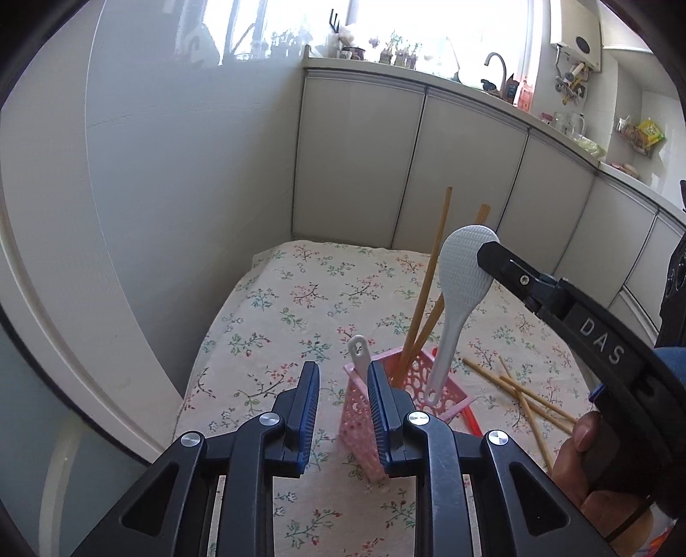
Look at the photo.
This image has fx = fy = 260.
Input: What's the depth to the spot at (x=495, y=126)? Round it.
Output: 65 cm.
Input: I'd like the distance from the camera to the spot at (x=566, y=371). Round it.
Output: 34 cm.
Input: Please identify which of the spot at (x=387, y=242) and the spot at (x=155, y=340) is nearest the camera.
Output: The spot at (x=155, y=340).
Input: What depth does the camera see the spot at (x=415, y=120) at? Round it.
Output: 70 cm.
